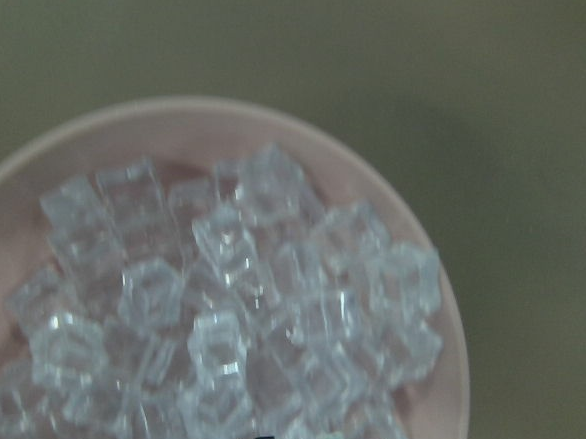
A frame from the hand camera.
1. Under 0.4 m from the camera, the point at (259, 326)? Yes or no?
yes
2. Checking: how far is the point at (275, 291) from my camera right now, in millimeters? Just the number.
207
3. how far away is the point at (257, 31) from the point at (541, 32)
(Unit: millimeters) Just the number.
203
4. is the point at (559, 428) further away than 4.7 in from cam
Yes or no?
yes
